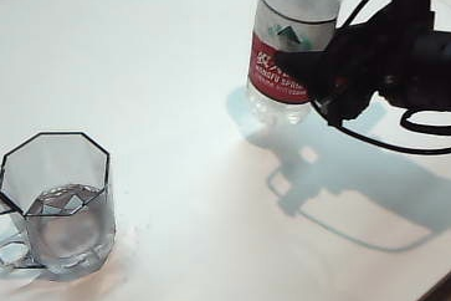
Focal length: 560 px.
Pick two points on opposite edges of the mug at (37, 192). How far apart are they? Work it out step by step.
Physical size: about 10.9 cm
Edge pixels: (37, 134), (37, 268)
Size in pixels = 268 - 134 = 134 px
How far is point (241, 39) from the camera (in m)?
0.675
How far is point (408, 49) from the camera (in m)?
0.413
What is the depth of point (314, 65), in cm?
45.5
